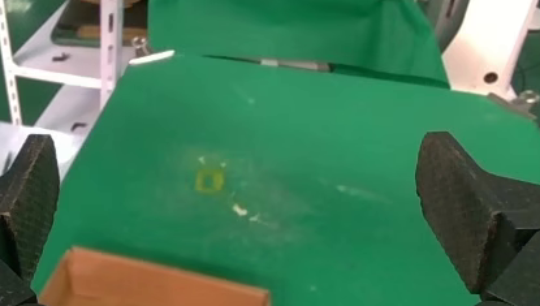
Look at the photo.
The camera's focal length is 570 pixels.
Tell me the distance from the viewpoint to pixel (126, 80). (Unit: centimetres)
I'd estimate 79.4 cm.
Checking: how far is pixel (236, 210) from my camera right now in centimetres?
62.5 cm.
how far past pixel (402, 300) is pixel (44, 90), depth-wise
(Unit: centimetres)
Approximately 153.4 cm.
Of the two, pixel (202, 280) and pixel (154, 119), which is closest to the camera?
Pixel (202, 280) is the nearer one.
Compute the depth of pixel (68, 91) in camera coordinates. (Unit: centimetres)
It's 193.1 cm away.
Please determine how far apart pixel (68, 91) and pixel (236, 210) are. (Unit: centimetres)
The distance is about 149.8 cm.
